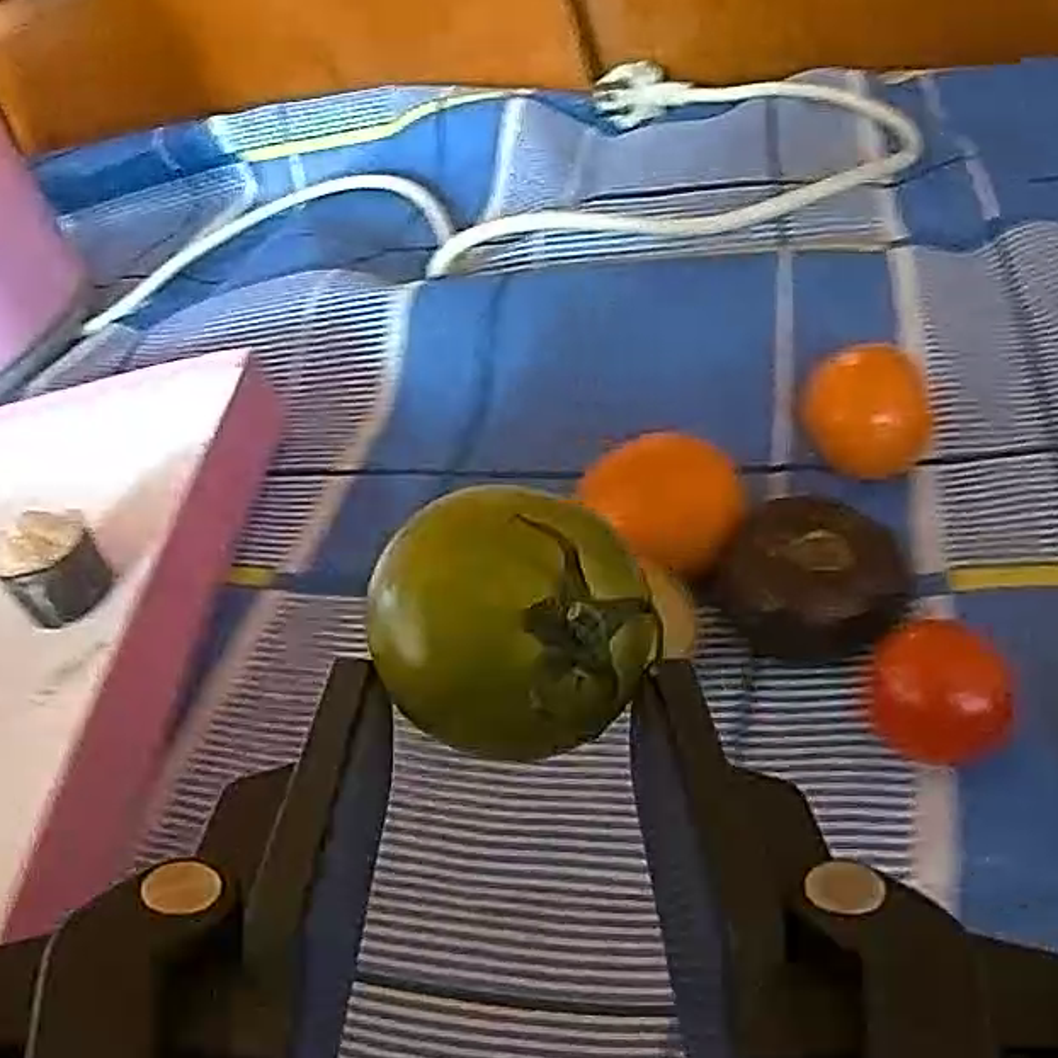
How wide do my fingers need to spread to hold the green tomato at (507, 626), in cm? 3.2 centimeters
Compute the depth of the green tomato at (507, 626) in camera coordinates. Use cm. 11.0 centimeters
